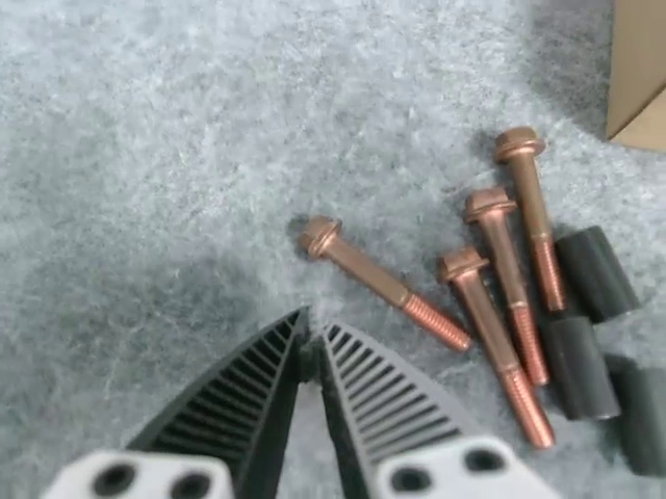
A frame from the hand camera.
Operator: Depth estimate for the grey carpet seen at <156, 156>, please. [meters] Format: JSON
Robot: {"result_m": 0.200}
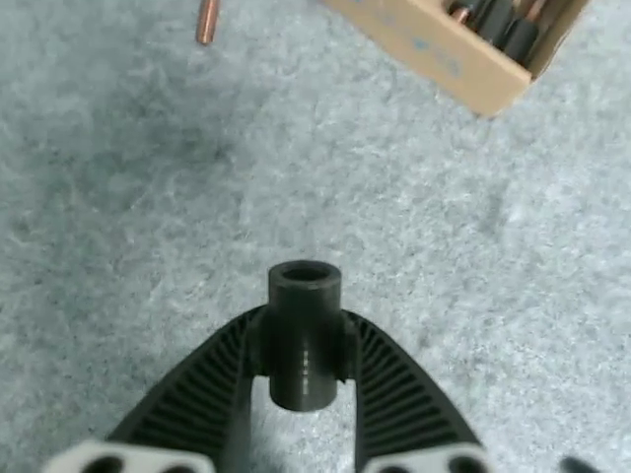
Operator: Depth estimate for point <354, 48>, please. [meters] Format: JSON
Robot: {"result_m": 0.276}
